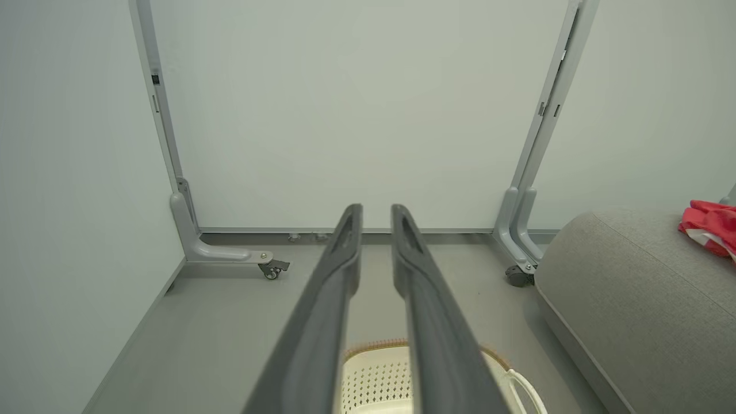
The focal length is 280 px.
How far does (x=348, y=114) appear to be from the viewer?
714 millimetres

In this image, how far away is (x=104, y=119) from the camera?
423 millimetres

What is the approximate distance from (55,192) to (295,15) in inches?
20.83

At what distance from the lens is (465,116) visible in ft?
2.485

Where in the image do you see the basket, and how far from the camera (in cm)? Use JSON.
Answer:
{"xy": [374, 379], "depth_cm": 48.3}

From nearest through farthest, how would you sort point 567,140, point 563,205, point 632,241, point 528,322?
1. point 632,241
2. point 528,322
3. point 567,140
4. point 563,205

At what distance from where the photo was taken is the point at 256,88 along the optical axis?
65.6 centimetres

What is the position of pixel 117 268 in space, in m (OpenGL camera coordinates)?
(-0.428, -0.120, -0.462)

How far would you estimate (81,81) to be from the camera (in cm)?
37.2

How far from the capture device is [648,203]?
0.971 meters

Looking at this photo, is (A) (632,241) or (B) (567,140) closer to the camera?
(A) (632,241)

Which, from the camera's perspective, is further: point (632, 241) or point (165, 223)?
point (165, 223)

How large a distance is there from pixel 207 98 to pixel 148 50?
0.470ft

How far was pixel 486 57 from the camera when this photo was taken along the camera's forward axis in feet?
2.275

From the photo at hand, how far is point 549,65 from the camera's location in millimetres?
723

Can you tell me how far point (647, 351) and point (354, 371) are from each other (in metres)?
0.459

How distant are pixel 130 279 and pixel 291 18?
610mm

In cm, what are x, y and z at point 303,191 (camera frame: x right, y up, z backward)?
(-18.2, 2.1, -79.7)
